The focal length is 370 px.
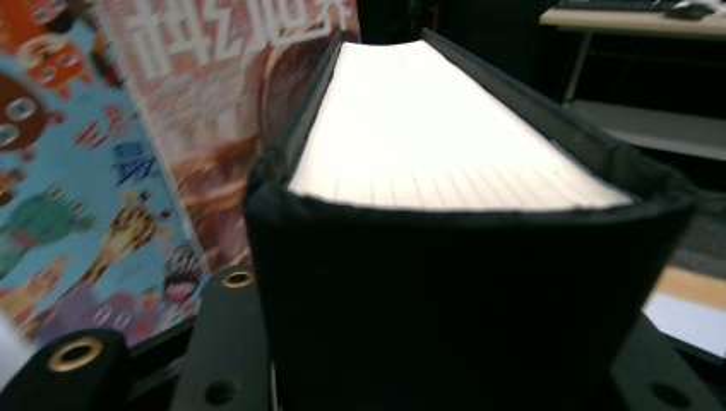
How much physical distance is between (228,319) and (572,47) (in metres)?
1.741

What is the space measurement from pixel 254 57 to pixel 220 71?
0.090ft

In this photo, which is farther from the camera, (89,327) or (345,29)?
(345,29)

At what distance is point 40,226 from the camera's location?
0.212m

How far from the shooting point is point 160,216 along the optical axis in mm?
272

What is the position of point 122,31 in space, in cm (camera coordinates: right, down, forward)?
(-11.7, -8.6, 18.1)

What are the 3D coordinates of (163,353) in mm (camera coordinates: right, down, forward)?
(-39, 29, 74)

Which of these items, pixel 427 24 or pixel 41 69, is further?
pixel 427 24

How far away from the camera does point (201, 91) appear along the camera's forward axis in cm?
21.5

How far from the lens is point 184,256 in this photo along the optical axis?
0.974 feet

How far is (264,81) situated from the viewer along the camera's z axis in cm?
25.0

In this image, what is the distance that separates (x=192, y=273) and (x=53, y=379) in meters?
0.269

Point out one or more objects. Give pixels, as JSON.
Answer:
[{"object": "black book", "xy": [446, 283]}]

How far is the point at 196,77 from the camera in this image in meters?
0.211

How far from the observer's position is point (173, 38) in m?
0.198

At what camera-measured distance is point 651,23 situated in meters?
1.047

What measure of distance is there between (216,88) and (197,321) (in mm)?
188

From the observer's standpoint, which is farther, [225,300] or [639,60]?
[639,60]
